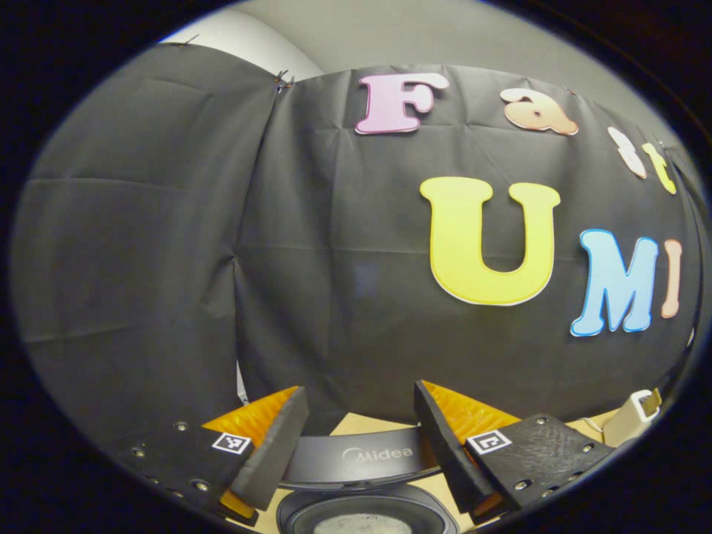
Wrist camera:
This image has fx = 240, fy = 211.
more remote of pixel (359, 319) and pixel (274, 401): pixel (359, 319)
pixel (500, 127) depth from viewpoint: 470 mm
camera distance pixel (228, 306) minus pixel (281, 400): 516 mm
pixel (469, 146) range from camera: 504 mm
